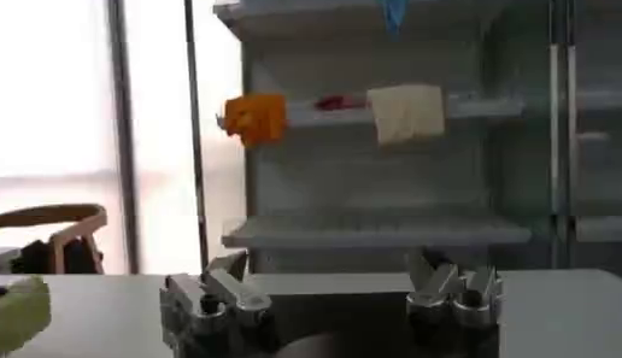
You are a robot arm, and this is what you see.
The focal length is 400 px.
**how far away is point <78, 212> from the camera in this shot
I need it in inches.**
Approximately 74.4 in.

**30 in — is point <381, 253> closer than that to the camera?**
no

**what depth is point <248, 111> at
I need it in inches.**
About 46.4 in from the camera.

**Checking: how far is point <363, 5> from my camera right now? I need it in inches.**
About 45.9 in.

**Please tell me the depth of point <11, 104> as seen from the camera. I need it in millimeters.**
The camera is 2019 mm from point <11, 104>.

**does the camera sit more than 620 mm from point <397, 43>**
yes

